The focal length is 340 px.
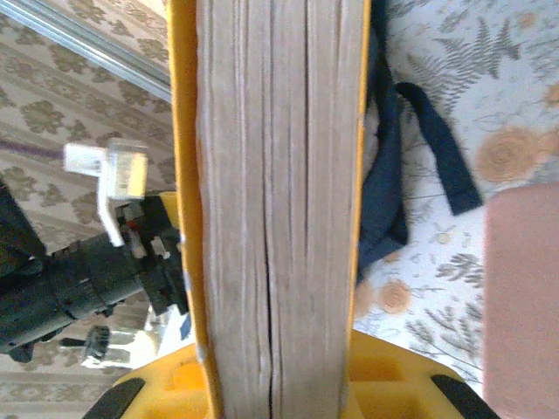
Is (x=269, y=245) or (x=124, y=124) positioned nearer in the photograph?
(x=269, y=245)

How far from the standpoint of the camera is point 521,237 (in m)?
0.206

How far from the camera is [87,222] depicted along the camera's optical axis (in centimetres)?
69.3

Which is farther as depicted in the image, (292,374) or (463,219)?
(463,219)

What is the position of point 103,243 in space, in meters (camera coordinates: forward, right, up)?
(0.264, -0.139, -0.027)

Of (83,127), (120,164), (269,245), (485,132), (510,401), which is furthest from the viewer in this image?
(83,127)

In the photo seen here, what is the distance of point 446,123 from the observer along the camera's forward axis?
306 mm

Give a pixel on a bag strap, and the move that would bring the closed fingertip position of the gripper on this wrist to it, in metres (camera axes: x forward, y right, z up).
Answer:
[437,148], offset (0.209, 0.137, 0.089)

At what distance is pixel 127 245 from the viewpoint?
260 millimetres

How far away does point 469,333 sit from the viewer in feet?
0.782

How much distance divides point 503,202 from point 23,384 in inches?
31.07

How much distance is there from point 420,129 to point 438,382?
0.303 metres

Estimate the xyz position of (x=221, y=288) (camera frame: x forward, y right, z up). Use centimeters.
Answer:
(5.5, -1.0, -1.3)

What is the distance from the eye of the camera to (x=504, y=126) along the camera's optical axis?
0.266 metres

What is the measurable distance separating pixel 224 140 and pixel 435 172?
28.7 centimetres

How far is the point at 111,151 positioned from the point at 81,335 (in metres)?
0.584

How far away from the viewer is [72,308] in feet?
0.821

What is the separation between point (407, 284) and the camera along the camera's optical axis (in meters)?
0.286
